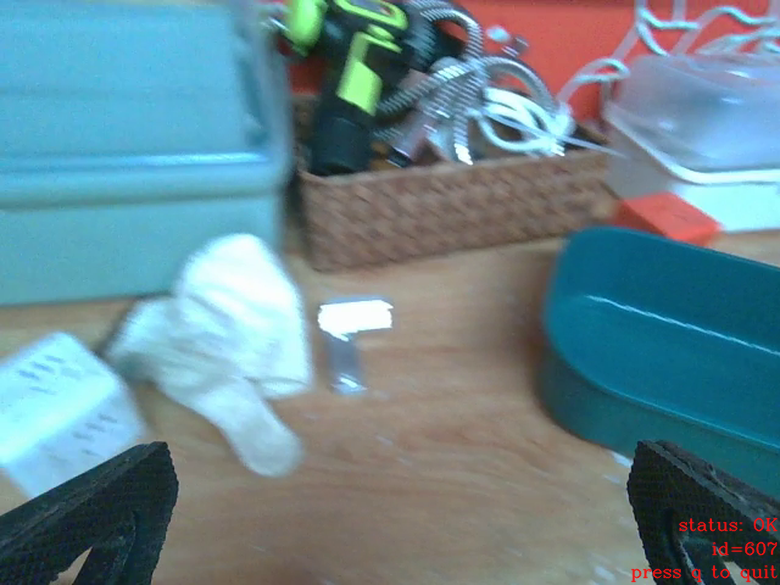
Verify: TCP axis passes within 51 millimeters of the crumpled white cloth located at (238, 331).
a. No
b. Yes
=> a
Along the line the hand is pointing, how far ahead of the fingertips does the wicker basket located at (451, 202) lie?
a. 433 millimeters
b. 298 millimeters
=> b
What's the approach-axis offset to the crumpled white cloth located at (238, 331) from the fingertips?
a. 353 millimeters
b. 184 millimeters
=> b
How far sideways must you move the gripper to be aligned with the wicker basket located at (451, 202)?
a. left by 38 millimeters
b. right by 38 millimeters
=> b
